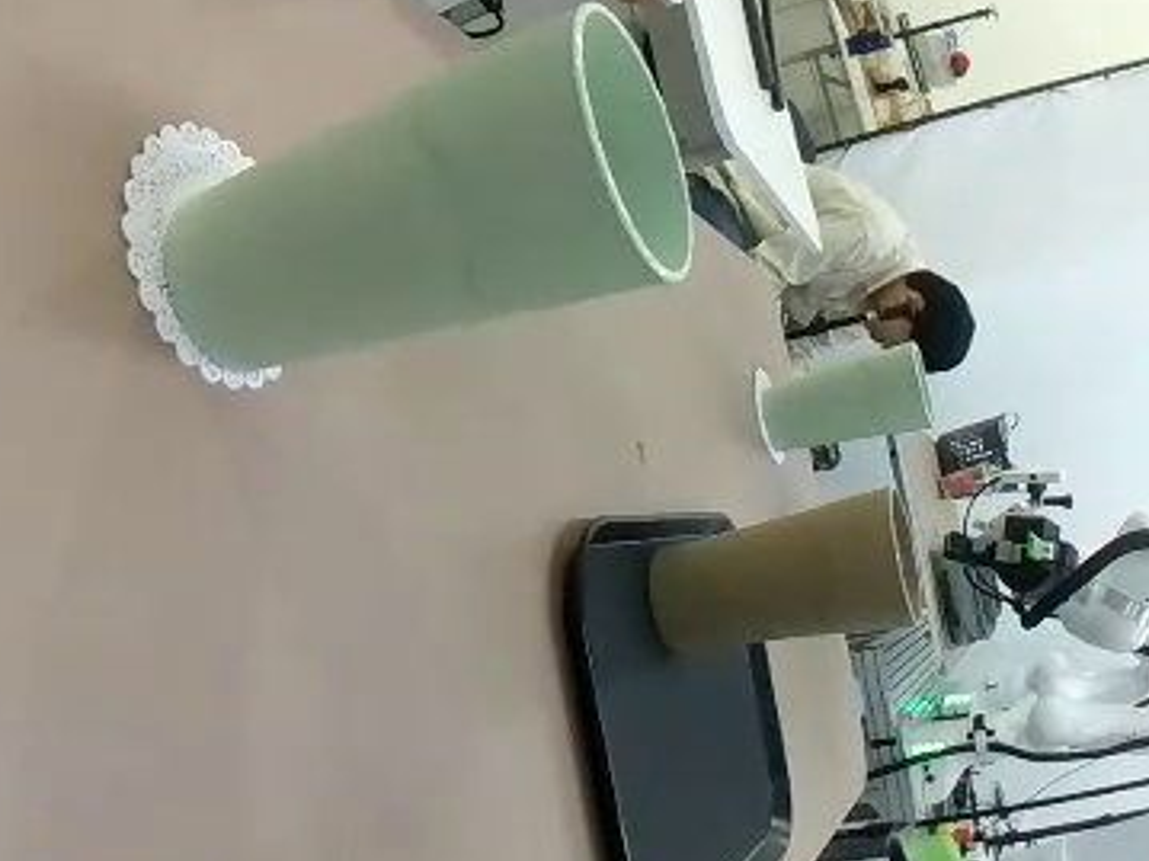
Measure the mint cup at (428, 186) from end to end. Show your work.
Physical size ≈ 17.1 cm
Edge pixels: (163, 244), (670, 135)
Size in pixels = √((670 − 163)² + (244 − 135)²) = 519 px
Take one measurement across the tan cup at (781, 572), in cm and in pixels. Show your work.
Physical size ≈ 6.9 cm
Edge pixels: (769, 524), (797, 636)
Size in pixels = √((797 − 769)² + (636 − 524)²) = 115 px
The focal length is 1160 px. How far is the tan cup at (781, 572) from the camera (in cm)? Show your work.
Depth = focal length × physical size ÷ size in pixels = 1160 × 6.9 ÷ 115 = 69.6 cm
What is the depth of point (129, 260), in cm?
34.9
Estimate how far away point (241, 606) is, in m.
0.369
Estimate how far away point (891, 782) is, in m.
2.465
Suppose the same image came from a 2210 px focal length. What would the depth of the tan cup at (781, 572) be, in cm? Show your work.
Depth = focal length × physical size ÷ size in pixels = 2210 × 6.9 ÷ 115 = 132.6 cm
